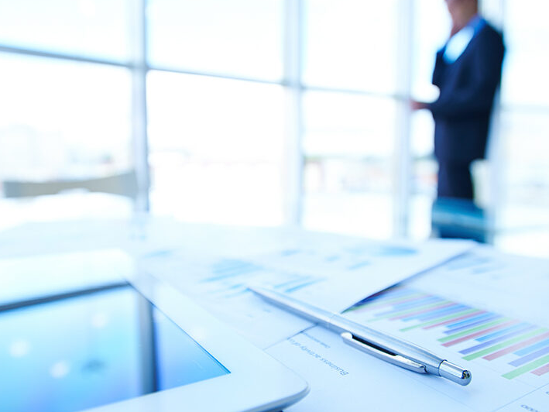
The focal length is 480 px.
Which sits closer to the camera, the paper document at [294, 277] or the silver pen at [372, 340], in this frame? That's the silver pen.
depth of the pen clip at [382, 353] Its depth is about 20.2 cm.
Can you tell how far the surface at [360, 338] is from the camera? Looks like 21.5 cm.
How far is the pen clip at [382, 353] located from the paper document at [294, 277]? roughly 12.3 cm
